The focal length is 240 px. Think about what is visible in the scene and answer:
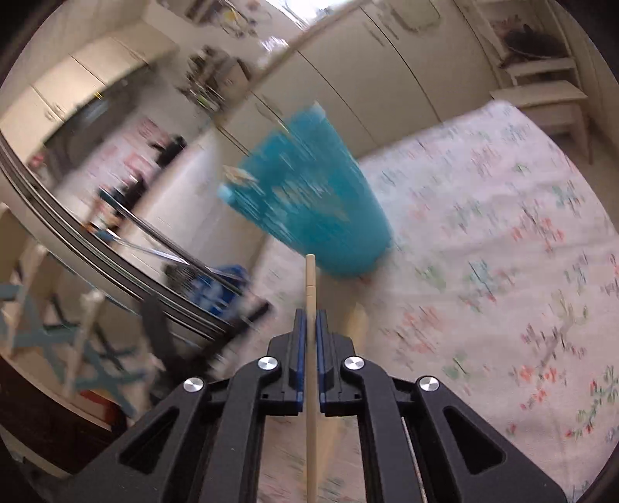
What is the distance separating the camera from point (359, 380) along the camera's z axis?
7.2 cm

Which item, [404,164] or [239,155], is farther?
[239,155]

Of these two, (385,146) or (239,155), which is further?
(239,155)

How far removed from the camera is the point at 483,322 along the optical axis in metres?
0.143

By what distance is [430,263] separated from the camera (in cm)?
20.9

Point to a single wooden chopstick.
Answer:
(310, 286)

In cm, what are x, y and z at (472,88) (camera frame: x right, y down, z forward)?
(70.8, -74.7, 65.4)

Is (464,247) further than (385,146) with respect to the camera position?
No

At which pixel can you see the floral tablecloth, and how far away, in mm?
[484, 240], 176 mm

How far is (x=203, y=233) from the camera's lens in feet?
3.920

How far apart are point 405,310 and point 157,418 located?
20.2 centimetres

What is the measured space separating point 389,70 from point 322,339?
1138 mm

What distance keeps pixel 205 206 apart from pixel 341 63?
1.027 metres

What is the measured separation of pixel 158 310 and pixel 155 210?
1067 mm

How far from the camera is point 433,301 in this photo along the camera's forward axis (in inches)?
7.28

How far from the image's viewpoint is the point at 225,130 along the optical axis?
4.354 feet

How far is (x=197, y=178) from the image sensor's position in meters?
1.197

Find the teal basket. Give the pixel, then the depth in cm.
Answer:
(310, 201), 19.4 cm

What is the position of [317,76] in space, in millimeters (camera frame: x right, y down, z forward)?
(28, -877, 893)

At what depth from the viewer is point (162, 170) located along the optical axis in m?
1.502
